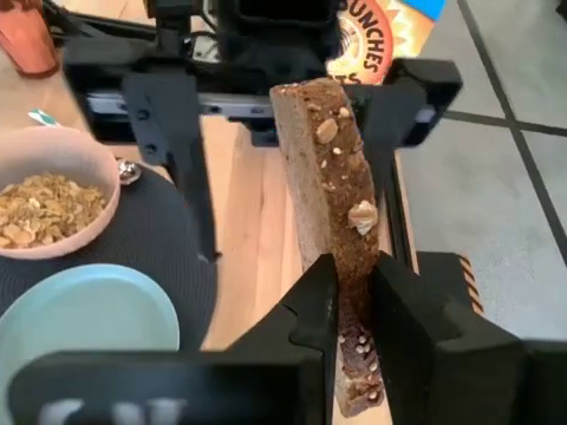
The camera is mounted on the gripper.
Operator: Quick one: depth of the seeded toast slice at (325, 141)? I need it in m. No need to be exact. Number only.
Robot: 0.09
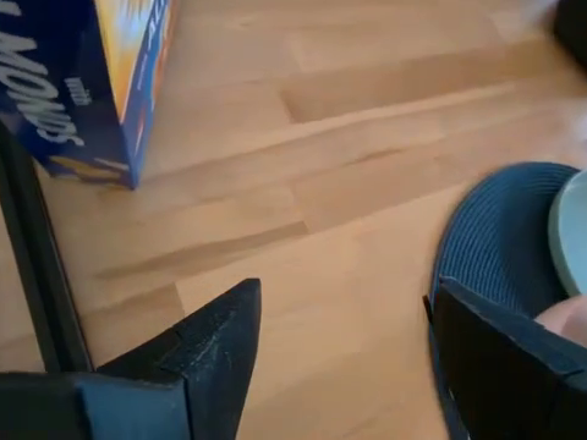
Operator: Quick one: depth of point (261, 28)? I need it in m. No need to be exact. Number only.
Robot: 0.36
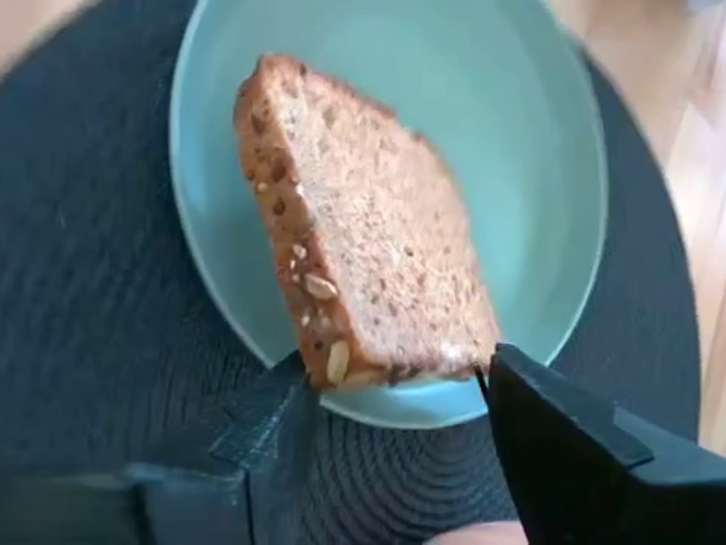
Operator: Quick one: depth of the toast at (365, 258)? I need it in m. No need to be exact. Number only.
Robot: 0.11
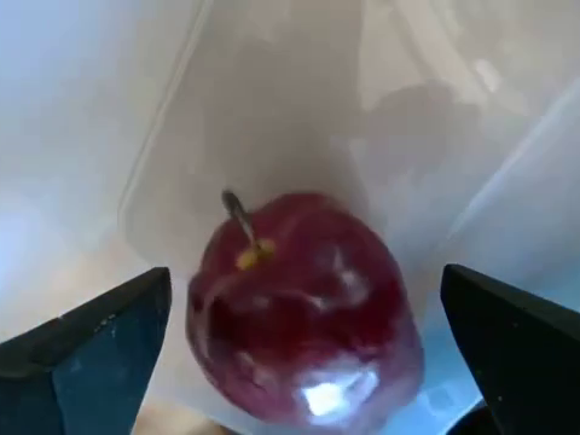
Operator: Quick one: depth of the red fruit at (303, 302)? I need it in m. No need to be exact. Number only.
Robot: 0.09
